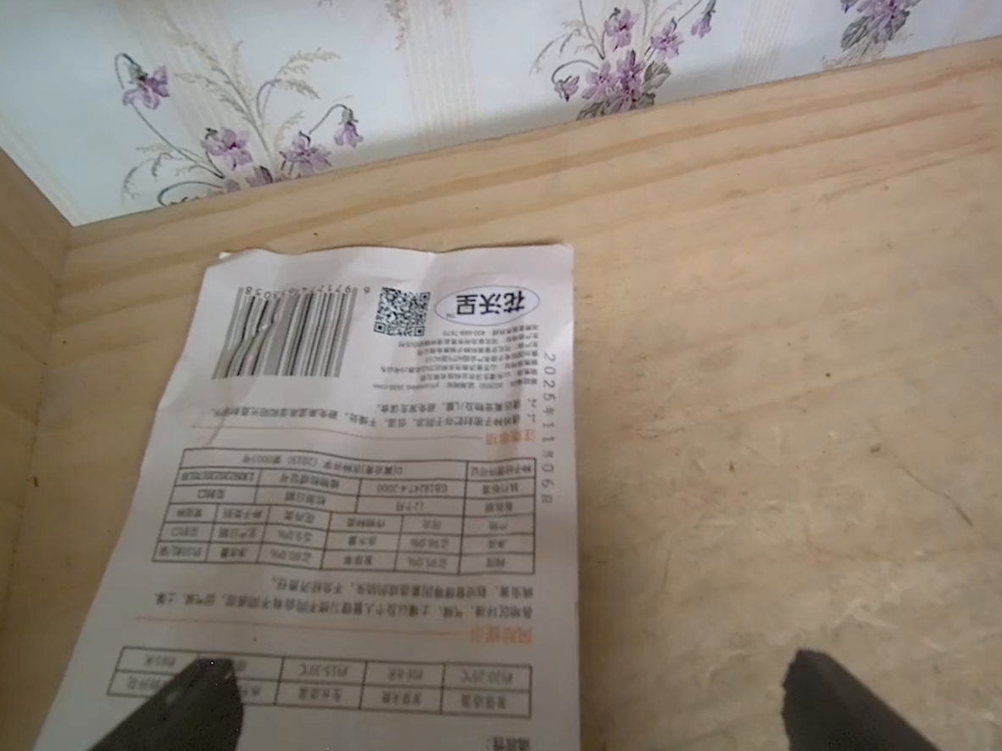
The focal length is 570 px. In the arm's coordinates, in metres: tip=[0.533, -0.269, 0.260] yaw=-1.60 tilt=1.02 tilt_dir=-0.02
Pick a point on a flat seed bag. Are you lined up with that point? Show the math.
Flat seed bag: at (377, 475)
Spot straight below the gripper: (515, 692)
Offset right in the image ≈ -0.034 m
Offset up in the image ≈ 0.045 m
Image right, in the arm's axes = (cos(yaw), sin(yaw)) = (cos(-1.60), sin(-1.60)) = (-0.029, -1.000)
Image up, in the arm's axes = (-sin(yaw), cos(yaw)) = (1.000, -0.029)
Move = offset right * image right + offset up * image up = -0.034 * (-0.029, -1.000) + 0.045 * (1.000, -0.029) = (0.046, 0.033) m
New position = tip + move = (0.533, -0.269) + (0.046, 0.033) = (0.579, -0.236) m
Length of the move = sqrt(0.046^2 + 0.033^2) = 0.057 m
Lined up (within 0.02 m)? 0.057 >= 0.02, so no
